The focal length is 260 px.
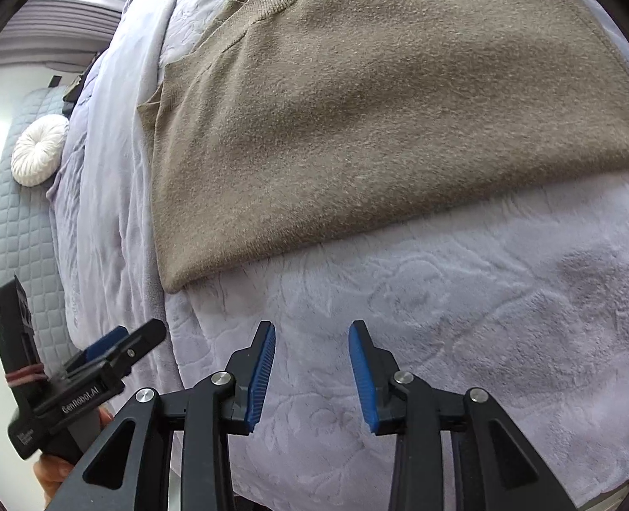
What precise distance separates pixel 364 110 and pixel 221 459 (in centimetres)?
15.7

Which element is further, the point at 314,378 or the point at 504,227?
the point at 314,378

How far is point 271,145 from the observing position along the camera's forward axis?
0.145 metres

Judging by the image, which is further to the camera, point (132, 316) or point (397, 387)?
point (132, 316)

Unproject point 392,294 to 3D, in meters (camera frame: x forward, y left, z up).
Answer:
(0.130, -0.041, -0.020)

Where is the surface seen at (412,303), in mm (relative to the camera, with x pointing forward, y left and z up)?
(124, -50, -24)

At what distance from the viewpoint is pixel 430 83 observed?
10.3cm

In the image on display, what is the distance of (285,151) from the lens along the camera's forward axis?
0.141 meters

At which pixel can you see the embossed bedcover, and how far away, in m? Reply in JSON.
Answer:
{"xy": [444, 313], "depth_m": 0.115}

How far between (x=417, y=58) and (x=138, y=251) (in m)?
0.332

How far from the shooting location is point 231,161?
0.164 metres

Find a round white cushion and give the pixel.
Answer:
(39, 151)

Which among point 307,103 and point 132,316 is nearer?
point 307,103

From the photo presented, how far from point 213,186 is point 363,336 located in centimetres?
14.4

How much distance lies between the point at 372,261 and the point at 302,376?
0.089 m

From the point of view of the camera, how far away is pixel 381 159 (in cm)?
12.0

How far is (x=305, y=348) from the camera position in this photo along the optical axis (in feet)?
0.512

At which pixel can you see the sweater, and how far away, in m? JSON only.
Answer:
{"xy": [359, 124], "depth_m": 0.125}

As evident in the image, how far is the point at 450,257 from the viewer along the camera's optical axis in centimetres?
11.5

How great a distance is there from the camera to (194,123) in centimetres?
19.2
